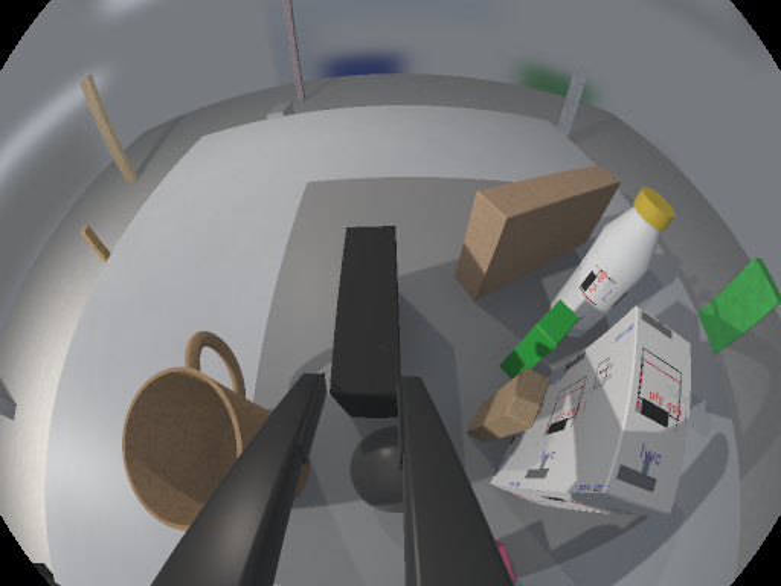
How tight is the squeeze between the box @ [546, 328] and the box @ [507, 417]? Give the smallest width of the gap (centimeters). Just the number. 2.8
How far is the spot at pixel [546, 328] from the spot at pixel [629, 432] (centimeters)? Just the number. 9.0
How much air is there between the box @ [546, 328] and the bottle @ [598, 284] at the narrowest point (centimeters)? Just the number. 4.2
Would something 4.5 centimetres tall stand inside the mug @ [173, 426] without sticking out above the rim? Yes.
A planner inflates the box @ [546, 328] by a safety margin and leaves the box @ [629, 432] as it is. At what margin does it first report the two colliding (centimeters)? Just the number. 1.5
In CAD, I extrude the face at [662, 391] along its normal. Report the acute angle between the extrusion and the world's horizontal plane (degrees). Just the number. 90
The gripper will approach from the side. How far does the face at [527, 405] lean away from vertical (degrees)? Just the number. 90
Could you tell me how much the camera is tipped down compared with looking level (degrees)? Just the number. 56
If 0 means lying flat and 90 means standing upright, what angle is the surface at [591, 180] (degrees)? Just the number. 1
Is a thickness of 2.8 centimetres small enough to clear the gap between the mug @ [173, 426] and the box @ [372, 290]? Yes.
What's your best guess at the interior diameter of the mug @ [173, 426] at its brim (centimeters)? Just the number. 7.5
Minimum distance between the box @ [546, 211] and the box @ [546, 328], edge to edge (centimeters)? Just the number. 5.7
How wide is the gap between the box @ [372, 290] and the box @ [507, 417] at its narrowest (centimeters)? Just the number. 5.1
